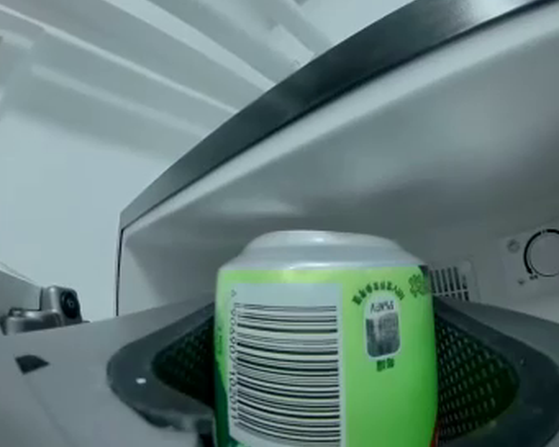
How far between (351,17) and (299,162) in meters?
1.012

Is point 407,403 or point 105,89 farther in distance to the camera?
point 105,89

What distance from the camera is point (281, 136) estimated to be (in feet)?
0.229

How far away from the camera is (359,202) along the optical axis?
10.6 centimetres

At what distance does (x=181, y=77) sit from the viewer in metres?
0.950

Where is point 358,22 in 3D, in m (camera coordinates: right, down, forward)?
(0.258, -0.721, 0.673)

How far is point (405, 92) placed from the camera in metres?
0.043

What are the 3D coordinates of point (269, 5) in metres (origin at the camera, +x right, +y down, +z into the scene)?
(-0.067, -0.730, 0.653)

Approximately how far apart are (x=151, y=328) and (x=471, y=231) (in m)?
0.239

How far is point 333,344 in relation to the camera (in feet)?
0.224

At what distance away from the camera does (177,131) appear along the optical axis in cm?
93.2

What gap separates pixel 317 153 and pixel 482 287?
0.214 meters

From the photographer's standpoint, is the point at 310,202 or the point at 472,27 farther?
the point at 310,202

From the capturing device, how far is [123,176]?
80.0cm

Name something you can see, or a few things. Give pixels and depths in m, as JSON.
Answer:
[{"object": "round dial", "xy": [548, 251], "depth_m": 0.134}]

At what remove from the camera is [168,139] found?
2.975 feet

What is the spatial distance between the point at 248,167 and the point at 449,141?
6.4cm

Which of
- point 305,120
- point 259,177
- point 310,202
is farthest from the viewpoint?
point 310,202
